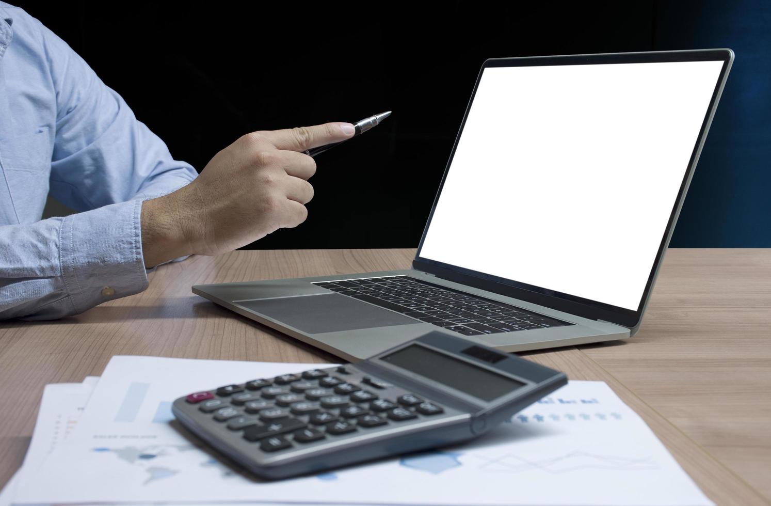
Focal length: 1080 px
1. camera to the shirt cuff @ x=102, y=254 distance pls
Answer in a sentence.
The shirt cuff @ x=102, y=254 lies at roughly 828mm from the camera.
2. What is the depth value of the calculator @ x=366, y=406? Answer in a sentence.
The z-distance from the camera to the calculator @ x=366, y=406 is 582mm.
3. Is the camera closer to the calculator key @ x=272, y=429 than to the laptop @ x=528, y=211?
yes
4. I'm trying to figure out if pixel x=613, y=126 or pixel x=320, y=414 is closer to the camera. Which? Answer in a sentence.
Comparing how far pixel x=613, y=126 and pixel x=320, y=414 are from the camera, the nearer is pixel x=320, y=414.
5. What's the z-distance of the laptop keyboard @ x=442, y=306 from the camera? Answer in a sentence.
Seen from the camera, the laptop keyboard @ x=442, y=306 lies at a depth of 825mm.
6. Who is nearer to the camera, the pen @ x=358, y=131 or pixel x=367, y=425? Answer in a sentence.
Out of the pen @ x=358, y=131 and pixel x=367, y=425, closest to the camera is pixel x=367, y=425.
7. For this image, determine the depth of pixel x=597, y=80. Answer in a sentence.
From the lens, pixel x=597, y=80 is about 858mm away.
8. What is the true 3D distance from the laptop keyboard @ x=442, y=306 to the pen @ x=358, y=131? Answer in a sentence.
The Euclidean distance from the laptop keyboard @ x=442, y=306 to the pen @ x=358, y=131 measures 183mm.
